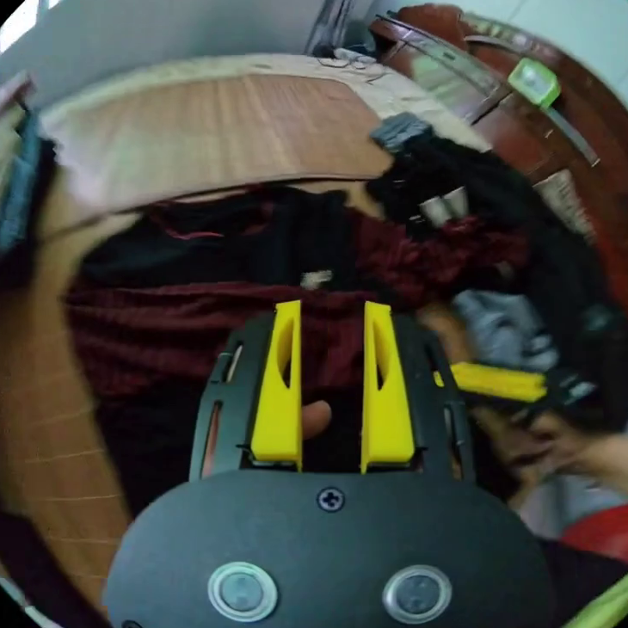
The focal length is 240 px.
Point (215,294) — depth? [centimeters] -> Somewhere near 28.7 cm.
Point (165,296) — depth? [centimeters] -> Somewhere near 28.2 cm.
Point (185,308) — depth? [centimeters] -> Somewhere near 28.2 cm.
